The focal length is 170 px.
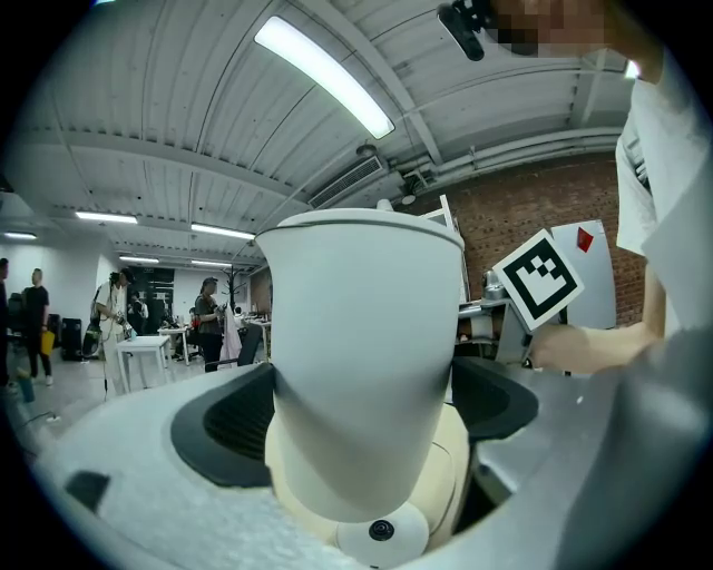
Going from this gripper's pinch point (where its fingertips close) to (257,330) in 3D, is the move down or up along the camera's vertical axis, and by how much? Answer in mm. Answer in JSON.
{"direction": "down", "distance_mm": 332}

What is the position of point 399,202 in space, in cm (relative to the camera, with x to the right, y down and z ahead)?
(58.2, -123.9, 237.7)

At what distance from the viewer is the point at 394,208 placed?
2.444m

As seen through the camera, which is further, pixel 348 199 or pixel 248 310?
pixel 248 310

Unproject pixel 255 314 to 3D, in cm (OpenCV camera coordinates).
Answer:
(-317.7, 93.8, 456.3)

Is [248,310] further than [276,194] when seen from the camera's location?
Yes

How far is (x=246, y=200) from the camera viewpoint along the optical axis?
7.802 ft

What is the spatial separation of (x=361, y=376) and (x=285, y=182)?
2.822 metres

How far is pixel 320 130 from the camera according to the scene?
1419 mm

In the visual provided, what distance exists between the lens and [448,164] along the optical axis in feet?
5.097

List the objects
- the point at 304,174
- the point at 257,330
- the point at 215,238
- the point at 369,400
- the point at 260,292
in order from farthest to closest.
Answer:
the point at 260,292 → the point at 215,238 → the point at 304,174 → the point at 257,330 → the point at 369,400

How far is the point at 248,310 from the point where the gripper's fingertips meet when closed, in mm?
6040

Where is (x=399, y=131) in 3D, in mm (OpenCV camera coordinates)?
(430, -1706, 1487)

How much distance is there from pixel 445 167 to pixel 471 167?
12.93 inches

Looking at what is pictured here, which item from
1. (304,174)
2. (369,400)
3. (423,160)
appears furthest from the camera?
(304,174)

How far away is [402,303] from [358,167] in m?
2.210

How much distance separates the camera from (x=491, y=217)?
1.631m

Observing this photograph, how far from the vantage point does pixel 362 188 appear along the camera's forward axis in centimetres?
210.5

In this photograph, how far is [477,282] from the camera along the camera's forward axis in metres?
1.745

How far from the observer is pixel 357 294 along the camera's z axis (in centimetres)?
7.9

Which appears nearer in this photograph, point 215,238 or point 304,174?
point 304,174

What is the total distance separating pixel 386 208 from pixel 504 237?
141.3 centimetres

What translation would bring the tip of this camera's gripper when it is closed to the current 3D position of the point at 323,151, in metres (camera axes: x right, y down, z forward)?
(-0.463, -1.661, 1.611)

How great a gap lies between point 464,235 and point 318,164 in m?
2.079

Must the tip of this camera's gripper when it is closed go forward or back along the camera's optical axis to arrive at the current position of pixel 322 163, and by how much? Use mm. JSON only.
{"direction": "forward", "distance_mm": 1791}

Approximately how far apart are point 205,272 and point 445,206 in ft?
19.982

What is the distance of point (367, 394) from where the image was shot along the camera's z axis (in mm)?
79
